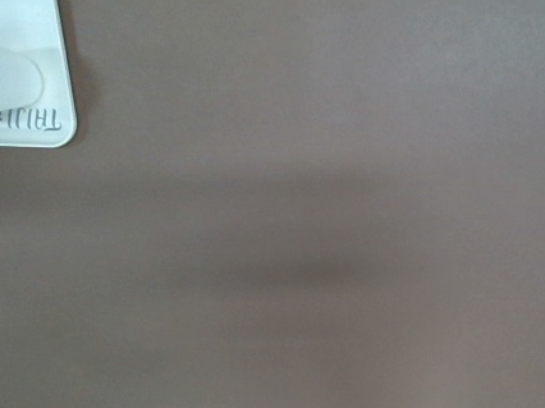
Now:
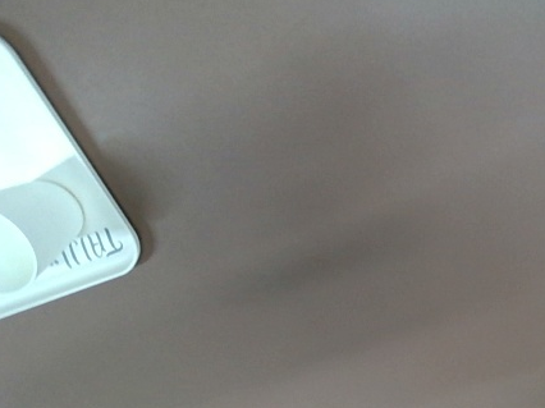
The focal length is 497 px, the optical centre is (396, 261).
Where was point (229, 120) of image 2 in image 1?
[181, 71]
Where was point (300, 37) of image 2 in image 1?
[249, 38]
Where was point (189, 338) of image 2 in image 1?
[80, 220]
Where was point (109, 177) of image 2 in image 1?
[76, 74]
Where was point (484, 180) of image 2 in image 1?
[339, 180]
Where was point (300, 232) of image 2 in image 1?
[200, 168]
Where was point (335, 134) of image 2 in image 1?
[250, 110]
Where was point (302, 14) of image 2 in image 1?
[256, 25]
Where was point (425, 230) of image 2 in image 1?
[288, 200]
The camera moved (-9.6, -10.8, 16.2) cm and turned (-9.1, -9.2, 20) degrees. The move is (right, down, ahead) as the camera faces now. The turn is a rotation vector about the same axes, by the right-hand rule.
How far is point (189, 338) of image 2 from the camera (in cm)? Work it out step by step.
Same point in image 1: (80, 220)
Lens distortion: small
With the camera's turn undone = (80, 220) rotated by (9.1, 9.2, -20) degrees = (171, 238)
Shift in y = 238 − 338 = -100 px
Pixels from centre = 238 − 261 = -23 px
Depth = (focal length × move down − pixels from centre × move ahead) / shift = (497 × (-10.8) − (-23) × 16.2) / (-100) = (-5367.6 − (-372.6)) / (-100) = -4995 / (-100) = 50.0 cm
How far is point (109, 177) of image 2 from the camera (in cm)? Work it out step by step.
Same point in image 1: (76, 74)
Lens distortion: small
With the camera's turn undone = (76, 74) rotated by (9.1, 9.2, -20) degrees = (110, 109)
Shift in y = 109 − 177 = -68 px
Pixels from centre = 109 − 261 = -152 px
Depth = (focal length × move down − pixels from centre × move ahead) / shift = (497 × (-10.8) − (-152) × 16.2) / (-68) = (-5367.6 − (-2462.4)) / (-68) = -2905.2 / (-68) = 42.7 cm
